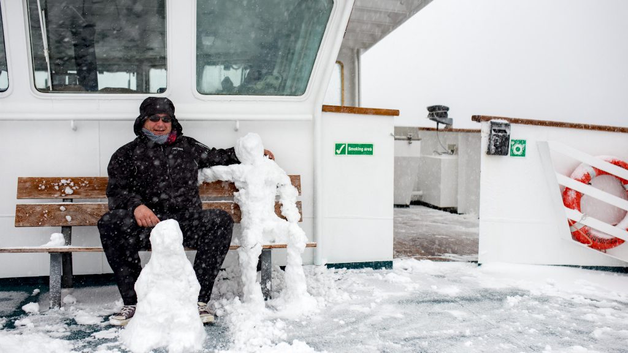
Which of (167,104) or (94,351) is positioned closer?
(94,351)

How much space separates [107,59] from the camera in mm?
3912

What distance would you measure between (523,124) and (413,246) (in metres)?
1.93

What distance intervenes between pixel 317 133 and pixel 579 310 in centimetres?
253

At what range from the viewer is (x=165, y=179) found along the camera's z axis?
11.3ft

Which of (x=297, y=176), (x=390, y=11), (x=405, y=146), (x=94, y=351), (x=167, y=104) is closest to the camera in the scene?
(x=94, y=351)

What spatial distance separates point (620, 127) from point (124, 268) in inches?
186

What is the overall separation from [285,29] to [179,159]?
4.83 ft

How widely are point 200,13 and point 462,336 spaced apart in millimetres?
3143

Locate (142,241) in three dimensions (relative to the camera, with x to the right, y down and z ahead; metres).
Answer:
(-1.16, 0.44, 3.21)

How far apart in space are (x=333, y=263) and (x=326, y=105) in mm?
1503

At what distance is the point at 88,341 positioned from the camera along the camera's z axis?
290 cm

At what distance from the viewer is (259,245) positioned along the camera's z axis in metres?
3.47

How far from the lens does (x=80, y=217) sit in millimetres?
3680

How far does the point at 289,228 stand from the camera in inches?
142

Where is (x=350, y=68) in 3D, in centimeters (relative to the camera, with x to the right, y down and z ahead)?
(62, -184, 806)

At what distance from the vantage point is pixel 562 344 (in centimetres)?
294

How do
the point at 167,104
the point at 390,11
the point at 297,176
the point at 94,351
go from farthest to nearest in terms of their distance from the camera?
1. the point at 390,11
2. the point at 297,176
3. the point at 167,104
4. the point at 94,351

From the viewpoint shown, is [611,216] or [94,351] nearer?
[94,351]

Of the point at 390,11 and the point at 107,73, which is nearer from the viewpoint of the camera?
the point at 107,73

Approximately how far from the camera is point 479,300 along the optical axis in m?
3.77

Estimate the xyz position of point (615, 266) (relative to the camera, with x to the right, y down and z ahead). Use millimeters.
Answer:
(3027, 902, 4766)

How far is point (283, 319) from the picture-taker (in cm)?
327
